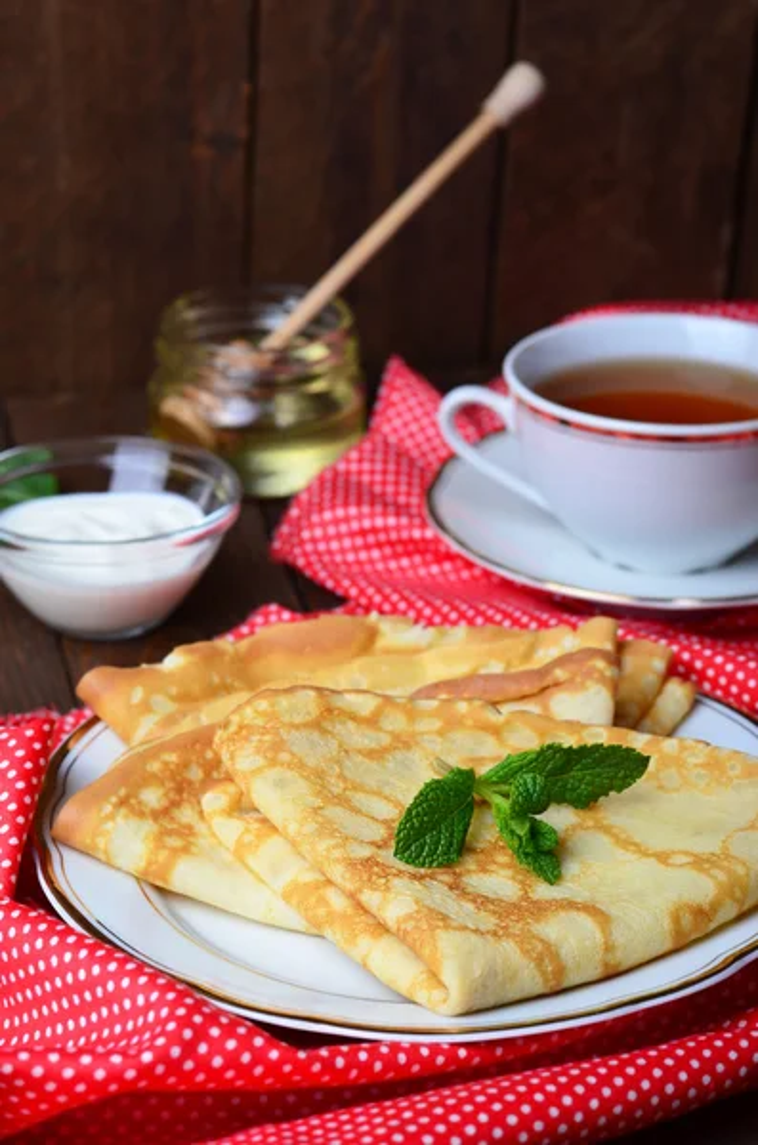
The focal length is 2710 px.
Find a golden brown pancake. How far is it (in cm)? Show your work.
Location: (361, 666)
Opposite edges: (79, 686), (613, 655)
Size in the image = √((613 − 79)² + (686 − 655)²) = 535 px
Actual size ≈ 14.5 cm
Depth = focal length × actual size / size in the image = 2710 × 14.5 / 535 = 73.4 cm
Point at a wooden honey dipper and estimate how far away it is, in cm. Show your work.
Location: (375, 237)
Opposite edges: (184, 428), (539, 73)
Size in the image = √((539 − 184)² + (428 − 73)²) = 502 px
Actual size ≈ 17.6 cm
Depth = focal length × actual size / size in the image = 2710 × 17.6 / 502 = 95.0 cm
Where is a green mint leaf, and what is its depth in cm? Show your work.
Location: (562, 775)
Opposite edges: (476, 787), (648, 762)
Size in the image = √((648 − 476)² + (787 − 762)²) = 174 px
Actual size ≈ 4.2 cm
Depth = focal length × actual size / size in the image = 2710 × 4.2 / 174 = 65.4 cm
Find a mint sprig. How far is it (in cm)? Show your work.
Location: (514, 802)
Opposite edges: (396, 842), (648, 758)
Size in the image = √((648 − 396)² + (842 − 758)²) = 266 px
Actual size ≈ 6.3 cm
Depth = focal length × actual size / size in the image = 2710 × 6.3 / 266 = 64.2 cm
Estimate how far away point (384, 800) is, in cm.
64.9
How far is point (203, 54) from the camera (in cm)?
104.8
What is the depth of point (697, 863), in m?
0.631
